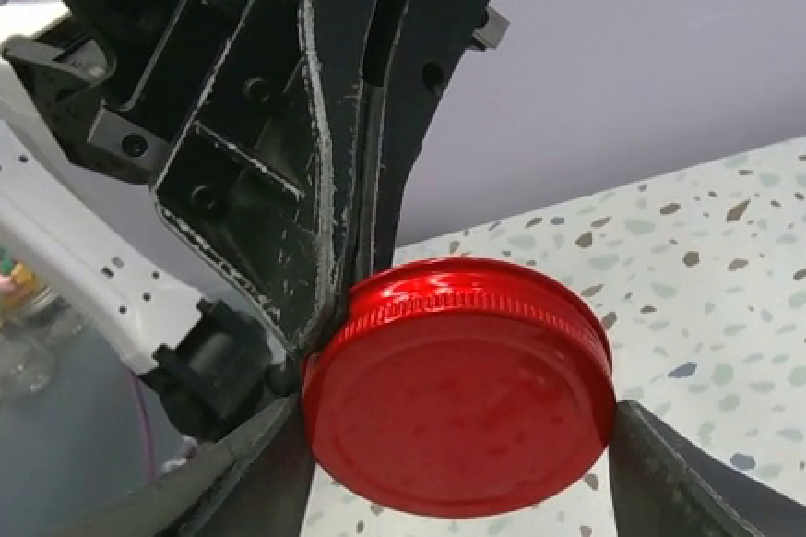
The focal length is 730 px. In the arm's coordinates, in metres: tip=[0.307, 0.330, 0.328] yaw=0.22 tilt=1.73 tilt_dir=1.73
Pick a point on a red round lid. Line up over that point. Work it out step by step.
Red round lid: pixel (462, 397)
Going straight down, the gripper lands at: (459, 417)
Offset right in the picture: about 0.005 m
Offset up in the picture: about -0.007 m (measured in the arm's xy plane; from this camera angle, the point appears above the landing spot)
Picture right, in the arm's axes = (cos(yaw), sin(yaw)) = (cos(0.22), sin(0.22)) = (0.976, 0.218)
Picture up, in the arm's axes = (-sin(yaw), cos(yaw)) = (-0.218, 0.976)
Move = offset right * picture right + offset up * picture up = 0.005 * (0.976, 0.218) + (-0.007) * (-0.218, 0.976) = (0.006, -0.006) m
Target = tip + move = (0.307, 0.330) + (0.006, -0.006) = (0.313, 0.324) m
Length of the move = sqrt(0.006^2 + (-0.006)^2) = 0.008 m
Lined up already (within 0.02 m)? 0.008 < 0.02, so yes
